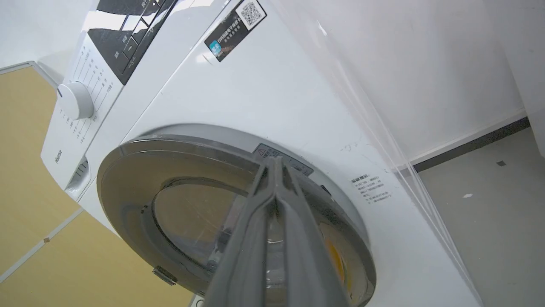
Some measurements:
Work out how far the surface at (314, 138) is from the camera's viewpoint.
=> 0.238 m.
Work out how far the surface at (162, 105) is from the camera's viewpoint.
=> 0.276 m.
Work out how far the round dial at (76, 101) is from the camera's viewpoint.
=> 0.302 m.
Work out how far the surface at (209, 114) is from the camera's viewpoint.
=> 0.259 m.
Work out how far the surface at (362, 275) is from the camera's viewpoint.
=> 0.275 m.
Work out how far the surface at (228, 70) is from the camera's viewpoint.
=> 0.225 m.
